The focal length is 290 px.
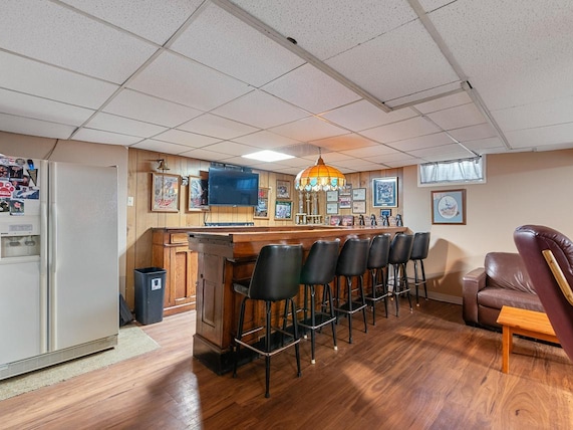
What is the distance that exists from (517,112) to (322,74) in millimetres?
1876

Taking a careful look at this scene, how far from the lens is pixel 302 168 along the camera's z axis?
5.56m

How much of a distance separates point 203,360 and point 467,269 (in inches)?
162

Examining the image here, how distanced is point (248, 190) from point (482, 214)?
12.4ft

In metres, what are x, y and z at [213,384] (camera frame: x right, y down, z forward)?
(-0.59, 1.35, 2.31)

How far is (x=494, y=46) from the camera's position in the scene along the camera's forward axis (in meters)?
1.60

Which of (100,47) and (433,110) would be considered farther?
(433,110)

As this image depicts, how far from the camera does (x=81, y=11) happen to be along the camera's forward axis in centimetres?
130

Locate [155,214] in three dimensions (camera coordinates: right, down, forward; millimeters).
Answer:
(-1922, -8, 4215)

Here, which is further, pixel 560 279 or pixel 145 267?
pixel 145 267

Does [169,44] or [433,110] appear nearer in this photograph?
[169,44]

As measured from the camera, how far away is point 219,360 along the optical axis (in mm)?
2458

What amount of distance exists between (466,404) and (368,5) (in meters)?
2.60

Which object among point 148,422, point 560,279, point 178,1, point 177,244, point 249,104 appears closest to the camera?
point 178,1

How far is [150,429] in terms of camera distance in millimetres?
1817

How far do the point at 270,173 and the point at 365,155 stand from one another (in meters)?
2.17

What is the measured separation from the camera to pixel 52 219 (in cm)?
252

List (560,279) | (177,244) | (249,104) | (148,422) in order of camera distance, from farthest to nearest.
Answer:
1. (177,244)
2. (249,104)
3. (148,422)
4. (560,279)

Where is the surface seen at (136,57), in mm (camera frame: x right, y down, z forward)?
(-882, -924, 1699)

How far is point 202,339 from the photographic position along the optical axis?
106 inches

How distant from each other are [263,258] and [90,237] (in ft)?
5.85

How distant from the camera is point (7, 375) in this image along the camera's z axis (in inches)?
91.5

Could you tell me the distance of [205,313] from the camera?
106 inches
